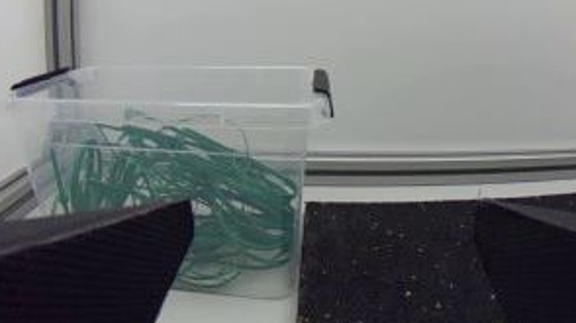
Depth to the bin at pixel (177, 167), please. Answer in m. Round it. Just the number.
0.32
am i right that the point at (191, 259) is further from camera than the point at (549, 102)
no
Compare the depth of the point at (420, 269) and the point at (330, 128). Which is farther?
point at (330, 128)
